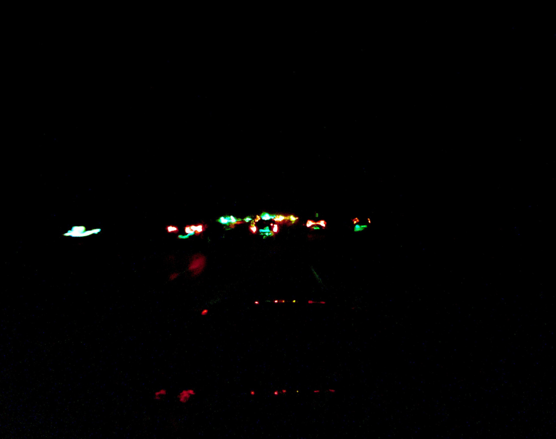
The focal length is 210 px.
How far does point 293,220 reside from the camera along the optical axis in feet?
223

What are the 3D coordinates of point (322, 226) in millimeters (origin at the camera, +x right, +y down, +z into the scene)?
(3406, 674, 17545)

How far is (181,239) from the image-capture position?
8629 millimetres

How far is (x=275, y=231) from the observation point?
1160 centimetres

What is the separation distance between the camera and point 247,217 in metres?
11.4

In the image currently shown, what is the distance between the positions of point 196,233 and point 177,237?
750 millimetres

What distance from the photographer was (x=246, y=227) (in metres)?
11.5

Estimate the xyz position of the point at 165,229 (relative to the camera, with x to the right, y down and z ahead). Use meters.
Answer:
(-4.80, 0.48, 8.61)

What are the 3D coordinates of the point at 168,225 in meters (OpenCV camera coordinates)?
(-4.72, 0.30, 8.64)

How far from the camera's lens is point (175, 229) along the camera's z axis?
28.5 ft

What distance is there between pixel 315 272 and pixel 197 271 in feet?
10.8

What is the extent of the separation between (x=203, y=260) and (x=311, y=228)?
37.7 feet

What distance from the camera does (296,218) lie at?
223 ft

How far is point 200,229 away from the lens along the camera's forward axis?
8974mm

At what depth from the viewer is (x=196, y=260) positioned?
7217 mm
